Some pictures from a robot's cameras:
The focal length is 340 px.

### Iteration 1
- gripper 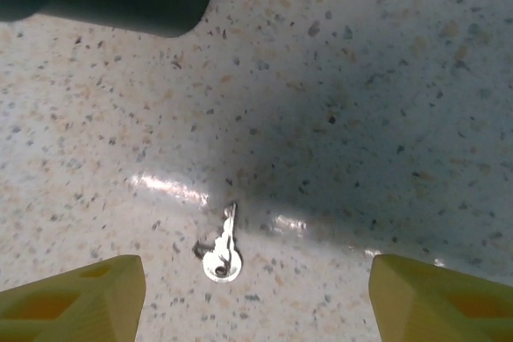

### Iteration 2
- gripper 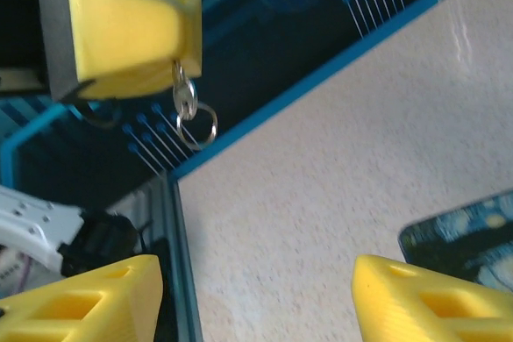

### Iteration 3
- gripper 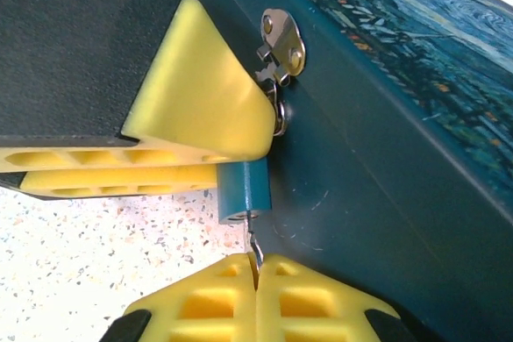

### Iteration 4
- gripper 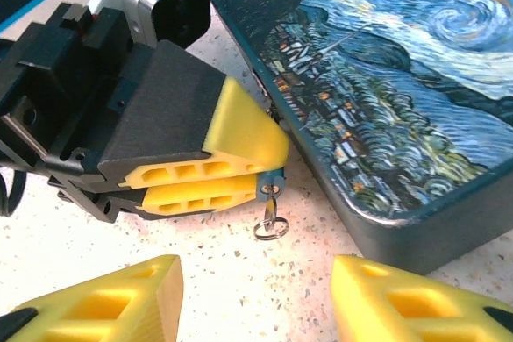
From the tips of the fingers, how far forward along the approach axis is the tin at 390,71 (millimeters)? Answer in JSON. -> {"value_mm": 51}
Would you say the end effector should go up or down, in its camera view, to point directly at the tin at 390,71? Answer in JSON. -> {"value": "up"}
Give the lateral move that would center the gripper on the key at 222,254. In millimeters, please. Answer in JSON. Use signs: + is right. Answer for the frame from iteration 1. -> {"right_mm": -12}
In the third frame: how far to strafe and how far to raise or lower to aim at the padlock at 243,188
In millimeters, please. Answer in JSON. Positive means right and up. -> {"right_mm": -3, "up_mm": 24}
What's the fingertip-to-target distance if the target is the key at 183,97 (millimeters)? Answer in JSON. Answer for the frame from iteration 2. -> {"value_mm": 63}
